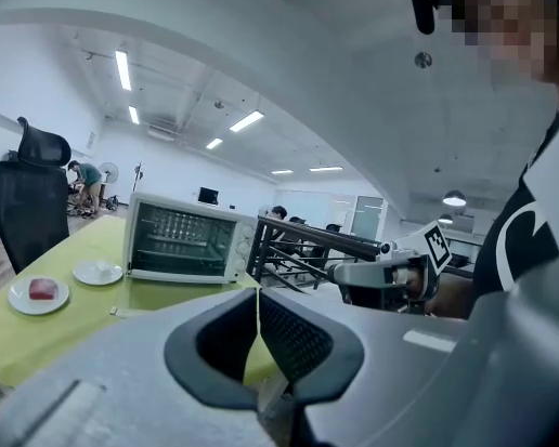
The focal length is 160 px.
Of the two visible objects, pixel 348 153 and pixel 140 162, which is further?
pixel 140 162

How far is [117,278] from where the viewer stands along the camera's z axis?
0.327 metres

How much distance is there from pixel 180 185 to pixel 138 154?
1.811 metres

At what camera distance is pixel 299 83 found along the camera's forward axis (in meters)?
1.239

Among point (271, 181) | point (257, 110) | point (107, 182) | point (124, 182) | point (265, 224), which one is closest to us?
point (265, 224)

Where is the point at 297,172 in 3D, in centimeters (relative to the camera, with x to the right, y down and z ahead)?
(71.6, -195.9, 611.3)

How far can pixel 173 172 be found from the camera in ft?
15.511

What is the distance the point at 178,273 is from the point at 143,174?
18.690 ft

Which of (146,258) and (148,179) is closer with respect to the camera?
(146,258)

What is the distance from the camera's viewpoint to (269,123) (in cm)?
400.4

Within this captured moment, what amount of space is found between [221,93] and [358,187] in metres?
4.946

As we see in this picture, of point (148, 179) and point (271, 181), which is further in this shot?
point (271, 181)

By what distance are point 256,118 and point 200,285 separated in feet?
10.791

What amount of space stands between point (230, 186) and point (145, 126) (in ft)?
12.321

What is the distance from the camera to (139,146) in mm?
3778

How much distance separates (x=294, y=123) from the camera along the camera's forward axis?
12.480 ft

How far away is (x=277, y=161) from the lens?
6036 mm

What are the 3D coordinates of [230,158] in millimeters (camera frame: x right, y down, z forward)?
(-1869, -2505, 5746)

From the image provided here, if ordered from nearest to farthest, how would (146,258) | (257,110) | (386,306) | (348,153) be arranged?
(386,306) → (146,258) → (348,153) → (257,110)

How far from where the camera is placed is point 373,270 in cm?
20.3

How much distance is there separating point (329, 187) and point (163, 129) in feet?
20.175

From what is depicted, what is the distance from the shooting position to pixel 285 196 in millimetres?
6200

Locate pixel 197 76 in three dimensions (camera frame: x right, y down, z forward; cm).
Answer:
(-153.5, -290.0, 220.0)
